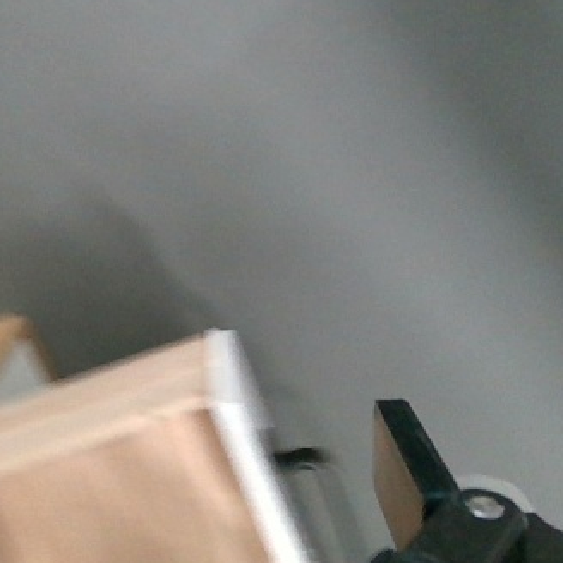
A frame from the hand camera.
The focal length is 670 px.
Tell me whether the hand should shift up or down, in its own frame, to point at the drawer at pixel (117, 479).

To aim directly at the drawer at pixel (117, 479), the end effector must shift, in its own frame, down.

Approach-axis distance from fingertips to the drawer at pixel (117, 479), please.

To be level with the drawer at pixel (117, 479), the gripper must still advance 23.6 centimeters.

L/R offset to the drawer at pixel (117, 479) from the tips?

I need to move sideways to line up with the drawer at pixel (117, 479), and the move is 5.7 centimeters left.

